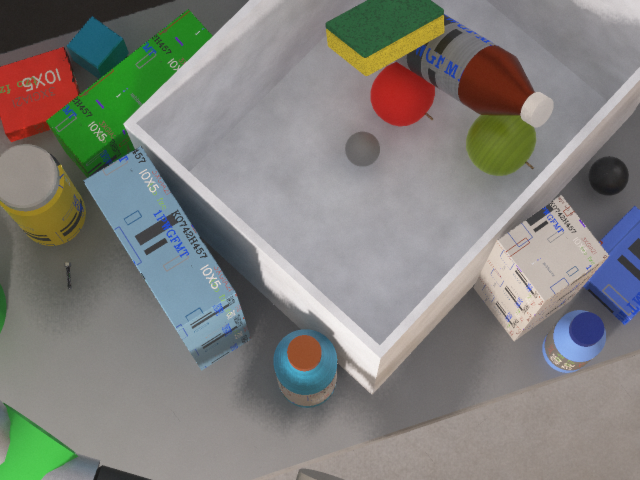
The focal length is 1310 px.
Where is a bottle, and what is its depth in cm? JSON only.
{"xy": [478, 74], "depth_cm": 120.5}
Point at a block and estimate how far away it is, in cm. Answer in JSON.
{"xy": [97, 48], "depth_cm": 133.7}
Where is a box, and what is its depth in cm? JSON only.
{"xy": [538, 267], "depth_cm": 112.2}
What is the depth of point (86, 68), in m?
1.37
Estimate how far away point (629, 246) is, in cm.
129.5
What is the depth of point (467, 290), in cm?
130.0
